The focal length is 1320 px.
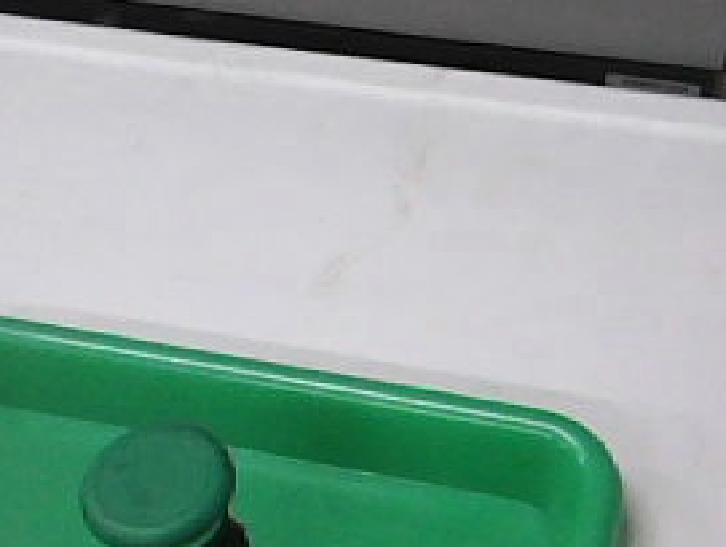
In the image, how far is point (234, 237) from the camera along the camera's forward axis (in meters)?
0.508

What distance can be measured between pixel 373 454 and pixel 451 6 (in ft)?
0.712

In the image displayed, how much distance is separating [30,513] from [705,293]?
9.56 inches

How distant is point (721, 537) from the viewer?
402 mm

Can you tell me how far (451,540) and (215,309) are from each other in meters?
0.130

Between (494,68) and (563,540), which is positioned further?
(494,68)

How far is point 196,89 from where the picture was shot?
22.39 inches

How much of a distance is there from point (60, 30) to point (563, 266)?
26.1 cm

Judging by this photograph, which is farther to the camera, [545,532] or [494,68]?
[494,68]

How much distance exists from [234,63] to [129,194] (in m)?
0.086

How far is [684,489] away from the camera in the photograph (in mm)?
415

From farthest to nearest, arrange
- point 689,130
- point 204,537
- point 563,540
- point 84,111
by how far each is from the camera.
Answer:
point 84,111, point 689,130, point 563,540, point 204,537

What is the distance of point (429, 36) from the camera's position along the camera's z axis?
570 millimetres

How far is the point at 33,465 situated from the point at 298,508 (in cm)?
9.0

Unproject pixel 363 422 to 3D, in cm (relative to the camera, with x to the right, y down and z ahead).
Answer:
(0.0, 4.7, 41.9)

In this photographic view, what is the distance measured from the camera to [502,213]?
1.654 ft

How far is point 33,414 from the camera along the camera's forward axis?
17.95 inches

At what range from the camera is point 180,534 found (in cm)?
33.1

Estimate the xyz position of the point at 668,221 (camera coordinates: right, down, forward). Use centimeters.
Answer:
(11.6, -2.0, 49.4)

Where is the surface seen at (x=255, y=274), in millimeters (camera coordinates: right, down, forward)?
(-40, 1, 494)

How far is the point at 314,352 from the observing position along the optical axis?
465mm

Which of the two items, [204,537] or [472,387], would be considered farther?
[472,387]

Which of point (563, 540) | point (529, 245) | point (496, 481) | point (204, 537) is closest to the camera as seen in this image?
point (204, 537)
